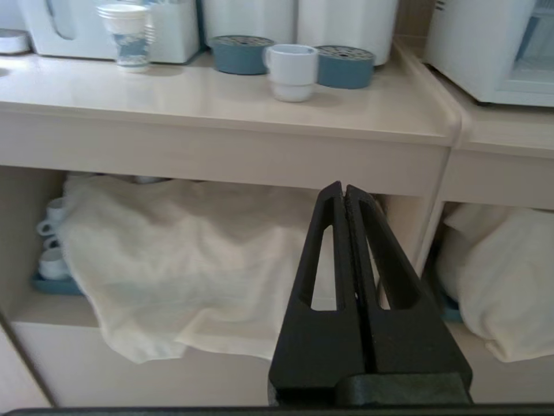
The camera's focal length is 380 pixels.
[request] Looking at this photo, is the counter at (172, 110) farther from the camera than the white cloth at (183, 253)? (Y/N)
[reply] N
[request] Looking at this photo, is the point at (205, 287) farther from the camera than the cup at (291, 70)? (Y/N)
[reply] Y
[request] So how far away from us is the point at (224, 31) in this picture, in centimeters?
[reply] 78.0 centimeters
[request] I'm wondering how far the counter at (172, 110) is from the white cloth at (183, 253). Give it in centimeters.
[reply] 35.5 centimeters
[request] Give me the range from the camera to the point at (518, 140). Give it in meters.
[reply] 0.509 meters
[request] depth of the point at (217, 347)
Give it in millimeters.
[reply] 805 millimeters
